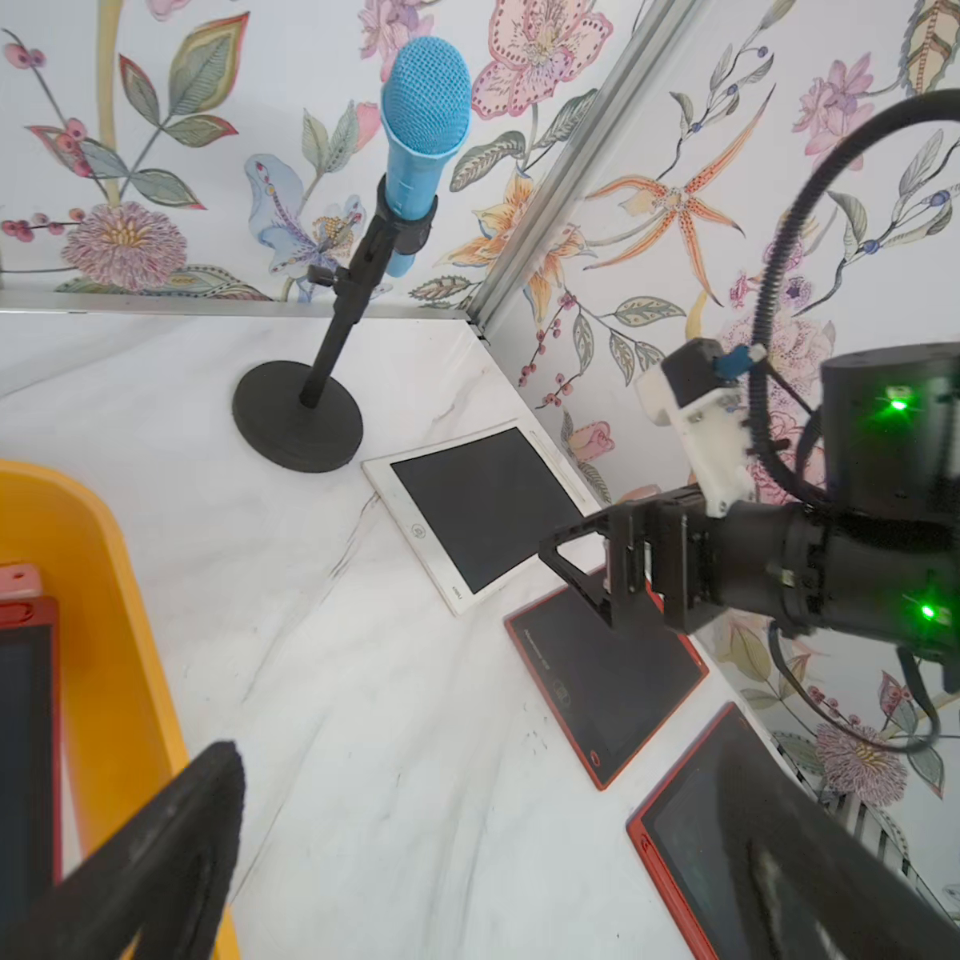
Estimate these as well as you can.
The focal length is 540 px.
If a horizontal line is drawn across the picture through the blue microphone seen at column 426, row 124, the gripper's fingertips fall below it.
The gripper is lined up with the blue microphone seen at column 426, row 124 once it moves 2.9 cm to the left and 11.1 cm up.
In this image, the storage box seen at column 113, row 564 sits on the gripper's left.
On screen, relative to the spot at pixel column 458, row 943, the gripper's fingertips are higher.
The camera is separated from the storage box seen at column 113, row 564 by 26.1 cm.
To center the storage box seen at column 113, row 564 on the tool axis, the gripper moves 18.0 cm to the left and 6.9 cm down.
